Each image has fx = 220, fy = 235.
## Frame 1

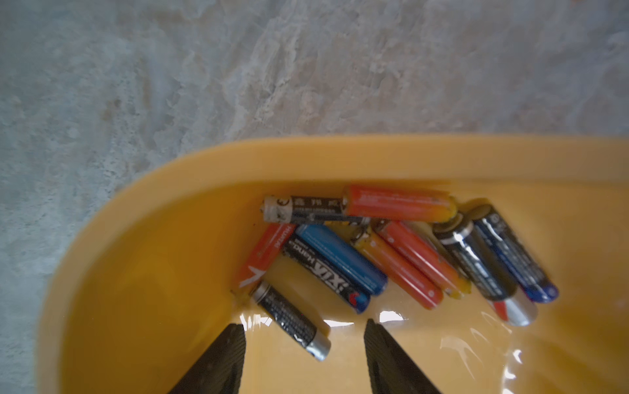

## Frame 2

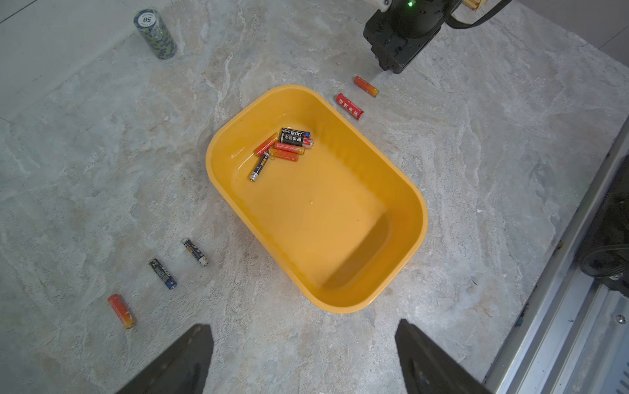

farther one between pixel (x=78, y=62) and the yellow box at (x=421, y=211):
pixel (x=78, y=62)
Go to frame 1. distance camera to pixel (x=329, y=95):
8.7 centimeters
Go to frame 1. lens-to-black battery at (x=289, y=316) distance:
9.9 centimeters
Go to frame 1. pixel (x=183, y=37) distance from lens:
8.7 centimeters
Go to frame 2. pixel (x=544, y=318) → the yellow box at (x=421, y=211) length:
21.3 centimeters
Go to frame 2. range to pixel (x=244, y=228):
29.2 centimeters
